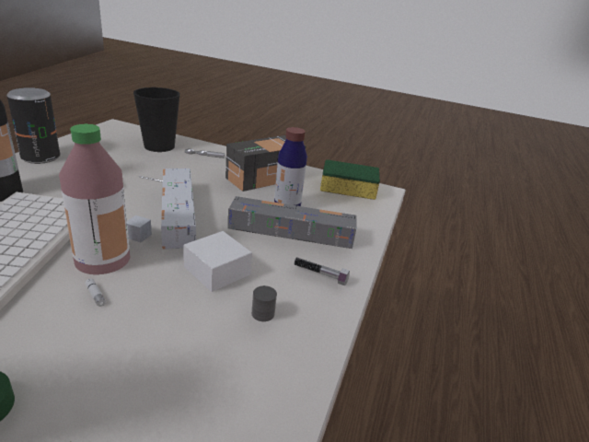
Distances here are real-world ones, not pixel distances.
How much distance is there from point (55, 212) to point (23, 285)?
0.498 feet

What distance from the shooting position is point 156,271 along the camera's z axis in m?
0.57

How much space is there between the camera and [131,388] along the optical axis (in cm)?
41.2

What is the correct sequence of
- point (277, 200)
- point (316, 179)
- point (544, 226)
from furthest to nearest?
point (544, 226) → point (316, 179) → point (277, 200)

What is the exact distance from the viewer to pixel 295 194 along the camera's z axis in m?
0.73

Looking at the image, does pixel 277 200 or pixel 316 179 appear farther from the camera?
pixel 316 179

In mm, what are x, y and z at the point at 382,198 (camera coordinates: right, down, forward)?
(166, -43, 831)

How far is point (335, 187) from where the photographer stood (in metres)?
0.82

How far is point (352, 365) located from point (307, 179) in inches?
28.00

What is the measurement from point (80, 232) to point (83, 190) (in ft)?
0.19

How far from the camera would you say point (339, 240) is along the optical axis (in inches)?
25.99

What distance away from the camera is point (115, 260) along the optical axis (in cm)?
55.2

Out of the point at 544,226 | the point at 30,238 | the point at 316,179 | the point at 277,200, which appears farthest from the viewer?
the point at 544,226

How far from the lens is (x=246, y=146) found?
794mm

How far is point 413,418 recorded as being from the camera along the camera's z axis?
119.2 centimetres

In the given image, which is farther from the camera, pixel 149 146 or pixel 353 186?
pixel 149 146

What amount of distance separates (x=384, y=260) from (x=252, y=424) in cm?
151.7

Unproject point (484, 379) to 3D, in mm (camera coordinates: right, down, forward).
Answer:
(580, 484, 1338)

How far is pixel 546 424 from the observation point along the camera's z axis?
4.012 ft

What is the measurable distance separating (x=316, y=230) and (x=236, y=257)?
153mm

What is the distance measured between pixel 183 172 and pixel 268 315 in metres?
0.35

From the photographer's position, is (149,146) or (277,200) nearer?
(277,200)

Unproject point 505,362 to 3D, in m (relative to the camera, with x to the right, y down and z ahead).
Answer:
(0.680, 0.455, 1.412)
